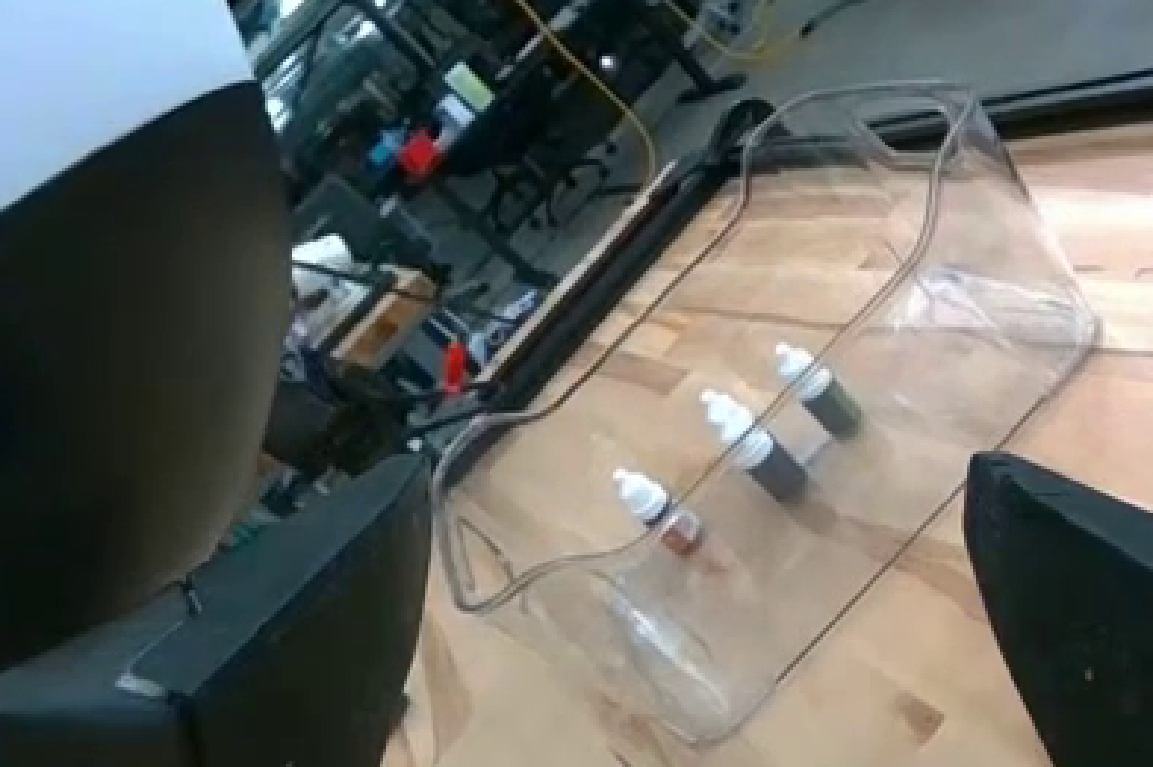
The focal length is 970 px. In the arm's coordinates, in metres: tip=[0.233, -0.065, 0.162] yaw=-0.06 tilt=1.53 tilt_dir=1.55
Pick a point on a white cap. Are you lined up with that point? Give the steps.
White cap: at (644, 497)
Going straight down, the gripper lands: below the image
Offset right in the image ≈ -0.131 m
Offset up in the image ≈ 0.288 m
Image right, in the arm's axes = (cos(yaw), sin(yaw)) = (cos(-0.06), sin(-0.06)) = (0.998, -0.060)
Image up, in the arm's axes = (-sin(yaw), cos(yaw)) = (0.060, 0.998)
Move = offset right × image right + offset up × image up = -0.131 × (0.998, -0.060) + 0.288 × (0.060, 0.998) = (-0.113, 0.295) m
New position = tip + move = (0.233, -0.065) + (-0.113, 0.295) = (0.120, 0.230) m
Length of the move = √((-0.113)² + 0.295²) = 0.316 m
Lined up (within 0.02 m)? 0.316 ≥ 0.02, so no
